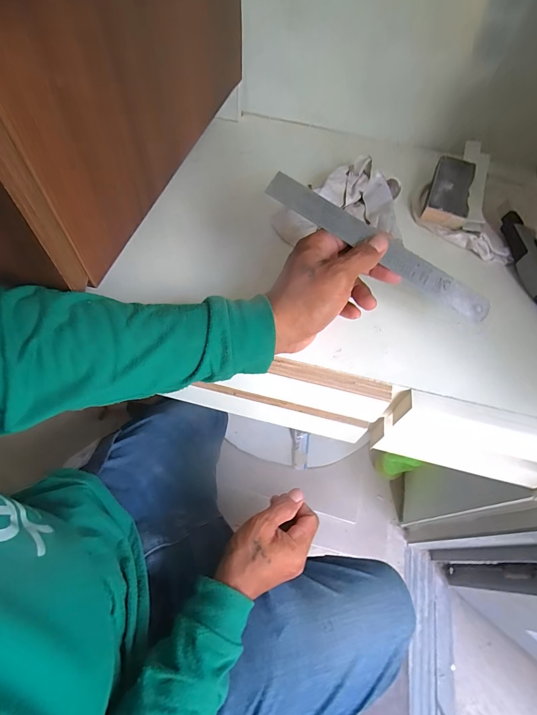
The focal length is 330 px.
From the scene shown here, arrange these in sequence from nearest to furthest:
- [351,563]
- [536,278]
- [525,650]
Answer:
[536,278] < [351,563] < [525,650]

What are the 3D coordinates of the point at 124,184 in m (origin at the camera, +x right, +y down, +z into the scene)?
(-0.149, -0.178, 0.344)

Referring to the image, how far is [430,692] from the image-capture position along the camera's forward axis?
0.604 meters

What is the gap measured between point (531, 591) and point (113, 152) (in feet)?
2.557

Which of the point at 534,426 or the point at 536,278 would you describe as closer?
the point at 534,426

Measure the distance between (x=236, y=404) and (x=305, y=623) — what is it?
0.261 m

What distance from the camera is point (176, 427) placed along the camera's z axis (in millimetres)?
580

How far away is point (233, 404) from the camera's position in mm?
424

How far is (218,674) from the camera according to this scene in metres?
0.309

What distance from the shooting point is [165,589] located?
38.8cm

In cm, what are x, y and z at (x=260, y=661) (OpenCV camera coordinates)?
(-0.8, 32.2, 35.4)

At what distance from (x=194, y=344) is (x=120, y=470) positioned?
31.5 centimetres

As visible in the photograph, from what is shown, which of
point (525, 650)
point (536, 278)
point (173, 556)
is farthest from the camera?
point (525, 650)

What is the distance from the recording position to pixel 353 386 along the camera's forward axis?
320 mm

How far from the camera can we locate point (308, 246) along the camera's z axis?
296mm

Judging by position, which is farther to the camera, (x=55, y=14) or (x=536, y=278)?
(x=536, y=278)

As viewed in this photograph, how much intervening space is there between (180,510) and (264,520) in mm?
158

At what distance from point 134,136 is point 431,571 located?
876mm

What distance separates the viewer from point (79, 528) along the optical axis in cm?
37.3

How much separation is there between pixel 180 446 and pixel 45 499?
19.5cm

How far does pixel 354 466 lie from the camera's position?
76.5 cm

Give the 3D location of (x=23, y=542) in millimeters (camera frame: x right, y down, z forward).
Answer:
(-201, 152, 274)
